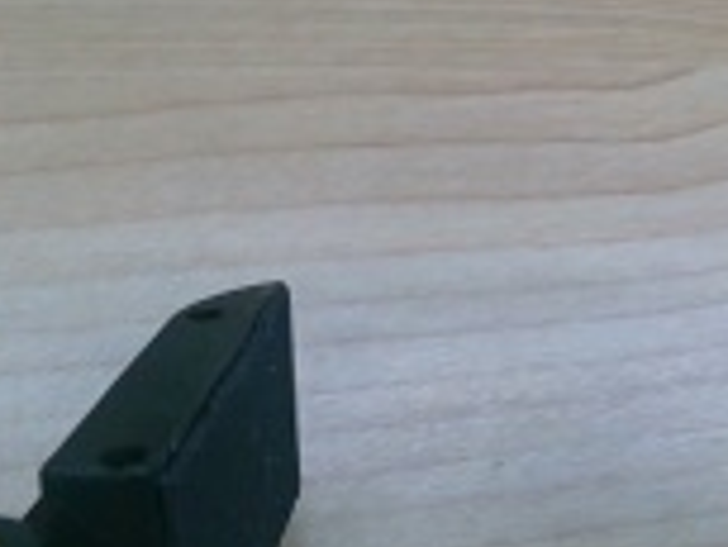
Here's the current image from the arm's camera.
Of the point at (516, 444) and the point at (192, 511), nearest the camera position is the point at (192, 511).
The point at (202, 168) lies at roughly 6 inches from the camera.
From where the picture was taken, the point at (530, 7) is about 6 inches away.
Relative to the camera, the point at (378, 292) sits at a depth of 5 inches.
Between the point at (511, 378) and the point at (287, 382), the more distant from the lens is the point at (511, 378).
